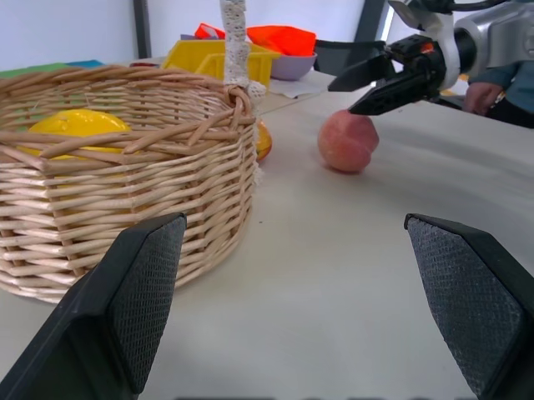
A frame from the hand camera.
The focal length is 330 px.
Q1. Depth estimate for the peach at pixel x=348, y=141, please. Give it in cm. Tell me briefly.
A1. 34.1 cm from the camera.

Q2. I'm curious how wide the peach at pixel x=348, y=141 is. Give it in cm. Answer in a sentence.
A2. I'd say 6.1 cm.

